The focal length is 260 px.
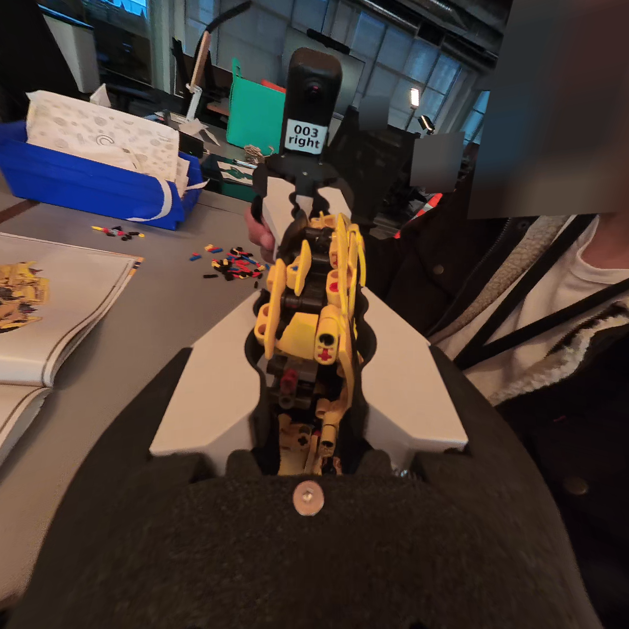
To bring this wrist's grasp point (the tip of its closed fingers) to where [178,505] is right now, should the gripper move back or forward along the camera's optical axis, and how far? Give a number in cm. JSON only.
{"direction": "back", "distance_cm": 10.4}

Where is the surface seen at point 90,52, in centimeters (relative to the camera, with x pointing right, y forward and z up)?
(-316.1, 373.1, 369.9)

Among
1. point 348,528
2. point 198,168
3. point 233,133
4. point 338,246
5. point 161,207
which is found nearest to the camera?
point 348,528

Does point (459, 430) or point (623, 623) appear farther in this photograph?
point (623, 623)

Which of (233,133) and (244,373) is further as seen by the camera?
(233,133)

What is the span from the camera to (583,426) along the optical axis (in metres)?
0.208

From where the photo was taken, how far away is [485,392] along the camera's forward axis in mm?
316

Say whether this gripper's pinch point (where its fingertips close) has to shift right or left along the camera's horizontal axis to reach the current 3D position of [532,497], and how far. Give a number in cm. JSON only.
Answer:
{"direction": "right", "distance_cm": 4.4}

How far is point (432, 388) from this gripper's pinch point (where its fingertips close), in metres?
0.091

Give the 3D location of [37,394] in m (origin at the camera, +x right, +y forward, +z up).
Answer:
(-0.252, 0.240, -0.073)

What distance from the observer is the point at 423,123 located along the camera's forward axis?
4110mm

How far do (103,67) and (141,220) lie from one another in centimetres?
680.4

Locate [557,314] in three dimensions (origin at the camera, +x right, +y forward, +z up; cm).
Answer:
(23.9, 25.9, 0.0)

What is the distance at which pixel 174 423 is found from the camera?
6.7 cm

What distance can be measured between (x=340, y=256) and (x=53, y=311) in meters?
0.381

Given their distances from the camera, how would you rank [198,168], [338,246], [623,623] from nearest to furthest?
[338,246]
[623,623]
[198,168]

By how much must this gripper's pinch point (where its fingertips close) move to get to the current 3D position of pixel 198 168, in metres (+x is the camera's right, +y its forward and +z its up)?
(-0.284, 0.492, 0.342)

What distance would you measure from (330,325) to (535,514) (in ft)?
0.213

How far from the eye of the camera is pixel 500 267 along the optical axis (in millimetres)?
322

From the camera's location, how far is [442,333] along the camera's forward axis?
39.0cm

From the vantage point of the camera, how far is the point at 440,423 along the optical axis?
68mm

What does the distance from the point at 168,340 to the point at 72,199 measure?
38.0 cm

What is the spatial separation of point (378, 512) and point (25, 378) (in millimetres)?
347

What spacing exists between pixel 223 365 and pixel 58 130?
2.274ft

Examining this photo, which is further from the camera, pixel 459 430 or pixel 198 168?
pixel 198 168

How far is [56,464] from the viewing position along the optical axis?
222 mm

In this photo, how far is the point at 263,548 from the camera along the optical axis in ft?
0.143
